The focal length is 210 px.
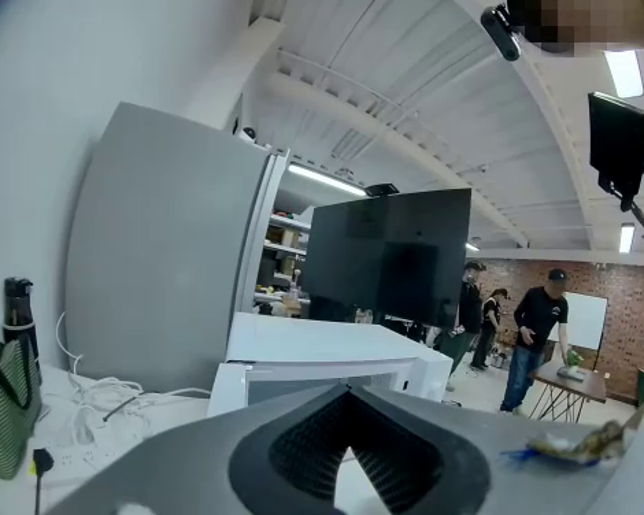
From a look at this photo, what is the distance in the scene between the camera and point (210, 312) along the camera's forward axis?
56.9 cm

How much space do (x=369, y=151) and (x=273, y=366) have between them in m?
3.240

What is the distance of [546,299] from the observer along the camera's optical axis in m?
1.195

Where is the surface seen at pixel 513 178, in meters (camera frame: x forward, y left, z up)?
(2.043, -2.558, 1.204)

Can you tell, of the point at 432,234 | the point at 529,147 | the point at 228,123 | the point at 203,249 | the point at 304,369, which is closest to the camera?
the point at 304,369

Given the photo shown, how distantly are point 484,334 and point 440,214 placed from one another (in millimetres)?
3598

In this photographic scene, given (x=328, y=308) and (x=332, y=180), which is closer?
(x=328, y=308)

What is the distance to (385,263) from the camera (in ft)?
3.823

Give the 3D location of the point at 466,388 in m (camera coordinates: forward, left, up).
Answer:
(2.013, -1.903, -1.783)

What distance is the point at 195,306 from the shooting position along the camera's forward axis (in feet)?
1.808

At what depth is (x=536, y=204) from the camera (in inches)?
87.82

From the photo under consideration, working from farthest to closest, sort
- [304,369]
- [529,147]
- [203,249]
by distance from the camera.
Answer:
[529,147] → [203,249] → [304,369]

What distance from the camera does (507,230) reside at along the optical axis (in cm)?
313.0

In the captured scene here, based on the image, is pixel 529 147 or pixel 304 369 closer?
pixel 304 369

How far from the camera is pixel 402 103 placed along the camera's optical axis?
70.80 inches

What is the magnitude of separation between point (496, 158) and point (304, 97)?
92.09 inches

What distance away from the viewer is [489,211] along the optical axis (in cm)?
287.1

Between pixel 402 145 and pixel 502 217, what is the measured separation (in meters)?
2.610

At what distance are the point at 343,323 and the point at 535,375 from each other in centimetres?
169.0

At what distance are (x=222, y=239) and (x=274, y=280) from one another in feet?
8.832

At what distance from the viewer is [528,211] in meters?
2.526

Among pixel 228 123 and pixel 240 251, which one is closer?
pixel 240 251

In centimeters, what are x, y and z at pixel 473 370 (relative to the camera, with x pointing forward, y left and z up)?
(266.9, -261.0, -199.5)
